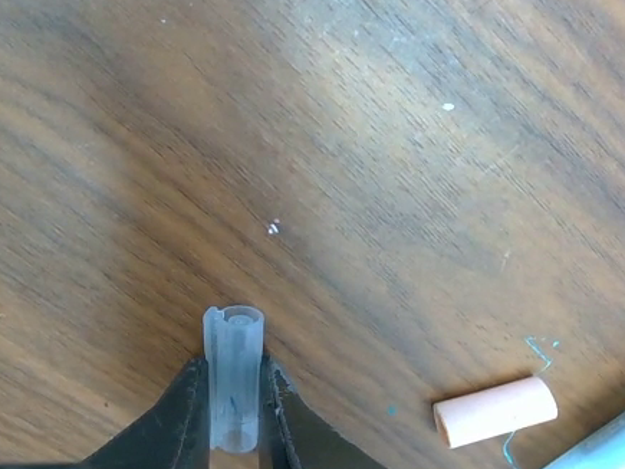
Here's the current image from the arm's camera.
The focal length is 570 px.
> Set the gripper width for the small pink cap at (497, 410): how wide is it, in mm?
13 millimetres.
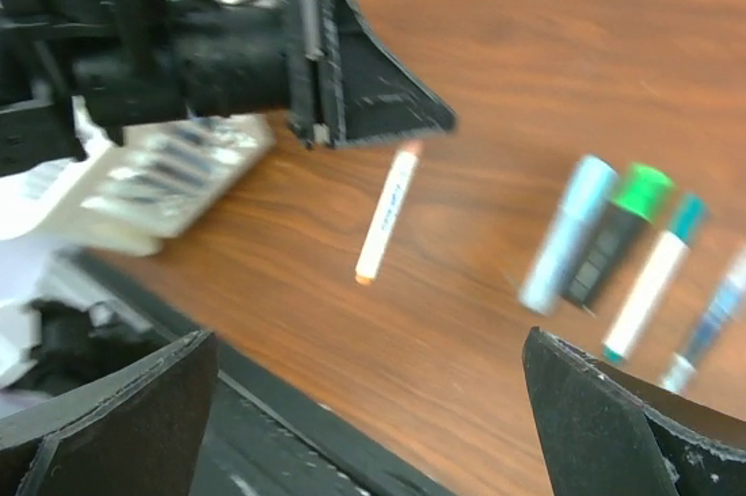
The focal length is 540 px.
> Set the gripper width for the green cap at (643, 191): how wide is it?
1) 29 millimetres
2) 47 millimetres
1
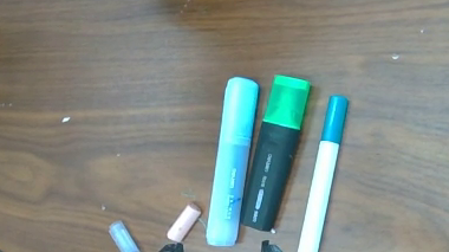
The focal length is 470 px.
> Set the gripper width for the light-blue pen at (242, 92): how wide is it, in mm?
22 millimetres.
